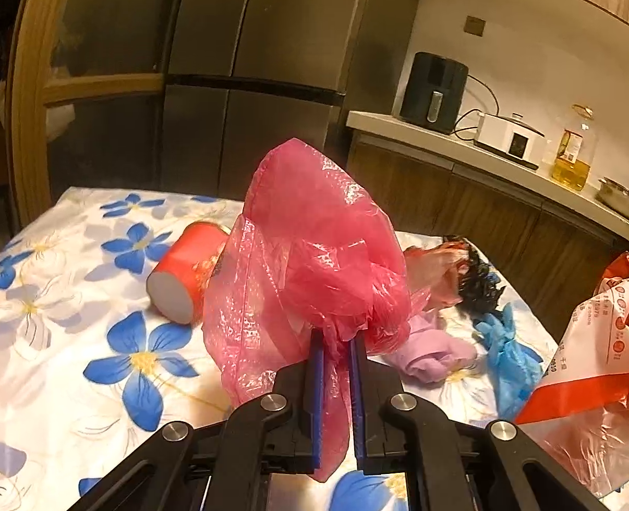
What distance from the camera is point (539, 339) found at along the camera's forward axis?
340 millimetres

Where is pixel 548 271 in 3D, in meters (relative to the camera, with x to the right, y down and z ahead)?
(0.722, 0.046, 0.809)

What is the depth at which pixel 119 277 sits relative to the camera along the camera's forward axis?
0.28 m

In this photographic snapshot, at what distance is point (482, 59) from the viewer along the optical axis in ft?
3.52

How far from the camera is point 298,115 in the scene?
2.768ft

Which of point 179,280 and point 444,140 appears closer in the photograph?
point 179,280

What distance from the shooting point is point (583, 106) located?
2.653 feet

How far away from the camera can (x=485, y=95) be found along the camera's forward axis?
1123mm

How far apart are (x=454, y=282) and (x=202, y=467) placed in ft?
0.85

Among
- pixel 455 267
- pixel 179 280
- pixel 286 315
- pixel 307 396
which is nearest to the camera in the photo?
pixel 307 396

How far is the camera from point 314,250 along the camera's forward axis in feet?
0.42

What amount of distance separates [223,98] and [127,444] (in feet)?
3.29

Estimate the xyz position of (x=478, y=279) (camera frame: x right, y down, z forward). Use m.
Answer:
(0.180, 0.026, 0.323)

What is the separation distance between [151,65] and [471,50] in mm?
1353

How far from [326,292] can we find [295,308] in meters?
0.01

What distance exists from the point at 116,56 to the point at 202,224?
3.699 feet

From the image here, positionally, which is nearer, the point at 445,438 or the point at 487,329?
the point at 445,438

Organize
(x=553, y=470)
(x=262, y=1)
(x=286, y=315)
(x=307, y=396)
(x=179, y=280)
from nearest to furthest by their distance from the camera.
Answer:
(x=553, y=470), (x=307, y=396), (x=286, y=315), (x=179, y=280), (x=262, y=1)

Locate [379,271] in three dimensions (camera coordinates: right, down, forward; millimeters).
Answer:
(25, 6, 125)

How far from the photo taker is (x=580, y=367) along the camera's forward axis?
0.10 metres

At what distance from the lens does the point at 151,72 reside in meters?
1.03

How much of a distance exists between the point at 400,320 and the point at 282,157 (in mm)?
86

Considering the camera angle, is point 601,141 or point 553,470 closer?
point 553,470
